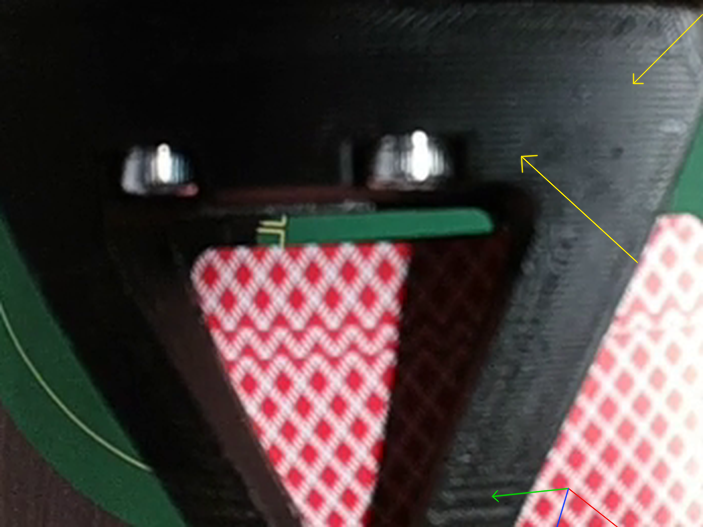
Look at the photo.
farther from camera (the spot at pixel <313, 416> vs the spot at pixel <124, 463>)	the spot at pixel <124, 463>
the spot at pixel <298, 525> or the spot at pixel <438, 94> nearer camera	the spot at pixel <438, 94>
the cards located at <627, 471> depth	2.7 inches
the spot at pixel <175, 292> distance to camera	2.6 inches
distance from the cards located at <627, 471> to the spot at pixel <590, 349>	0.8 inches
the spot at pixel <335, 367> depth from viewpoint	2.8 inches
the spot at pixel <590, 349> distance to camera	2.2 inches
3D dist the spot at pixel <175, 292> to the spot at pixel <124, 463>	13.1 inches
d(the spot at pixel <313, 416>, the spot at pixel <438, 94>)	1.5 inches
